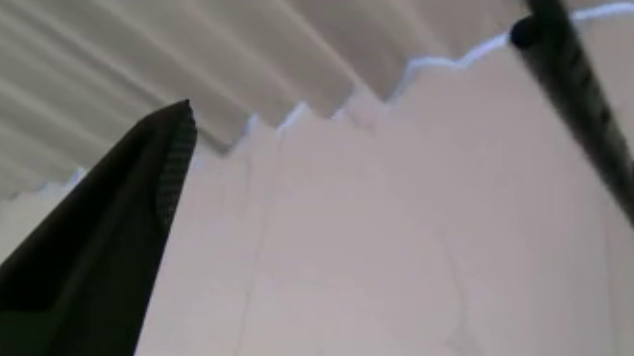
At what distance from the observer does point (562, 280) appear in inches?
41.60

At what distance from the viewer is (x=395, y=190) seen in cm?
138.3

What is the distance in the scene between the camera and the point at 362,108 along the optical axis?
156.7cm

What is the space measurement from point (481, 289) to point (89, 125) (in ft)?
4.068

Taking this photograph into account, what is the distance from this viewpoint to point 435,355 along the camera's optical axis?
1.147 meters

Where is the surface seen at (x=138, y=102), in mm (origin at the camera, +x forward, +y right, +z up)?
(1683, -464, 202)

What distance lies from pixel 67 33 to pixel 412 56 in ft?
2.628

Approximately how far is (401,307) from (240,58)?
27.33 inches

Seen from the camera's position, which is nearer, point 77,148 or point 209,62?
point 209,62

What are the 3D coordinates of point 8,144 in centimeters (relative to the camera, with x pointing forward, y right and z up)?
(204.0, -95.9, 10.9)

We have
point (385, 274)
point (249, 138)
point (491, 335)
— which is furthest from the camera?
point (249, 138)

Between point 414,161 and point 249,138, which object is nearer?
point 414,161

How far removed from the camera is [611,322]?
0.977 m

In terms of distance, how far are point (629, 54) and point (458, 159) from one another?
16.02 inches

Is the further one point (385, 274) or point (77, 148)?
point (77, 148)

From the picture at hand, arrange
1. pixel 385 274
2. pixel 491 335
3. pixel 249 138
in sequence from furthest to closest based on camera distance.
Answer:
pixel 249 138 > pixel 385 274 > pixel 491 335

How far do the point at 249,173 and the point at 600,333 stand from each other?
39.97 inches

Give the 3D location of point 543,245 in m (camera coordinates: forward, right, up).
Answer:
(1.108, 0.416, -0.125)

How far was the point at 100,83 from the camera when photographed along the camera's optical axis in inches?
64.15

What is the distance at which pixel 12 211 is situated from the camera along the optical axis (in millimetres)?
2416

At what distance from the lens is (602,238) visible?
1044mm

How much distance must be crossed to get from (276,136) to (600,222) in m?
0.925

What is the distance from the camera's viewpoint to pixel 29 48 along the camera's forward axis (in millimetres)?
1543
